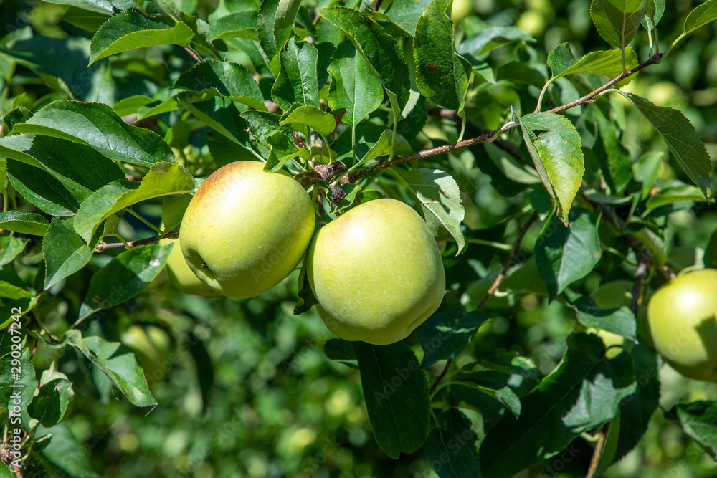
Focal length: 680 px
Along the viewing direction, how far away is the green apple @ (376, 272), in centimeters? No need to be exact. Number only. 35
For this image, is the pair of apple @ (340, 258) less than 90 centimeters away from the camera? Yes.
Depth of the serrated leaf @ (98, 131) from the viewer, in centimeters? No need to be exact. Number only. 38
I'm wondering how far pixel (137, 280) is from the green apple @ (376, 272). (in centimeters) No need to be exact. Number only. 15
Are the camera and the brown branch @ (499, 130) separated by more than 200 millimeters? Yes.
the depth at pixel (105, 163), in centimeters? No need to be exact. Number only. 39
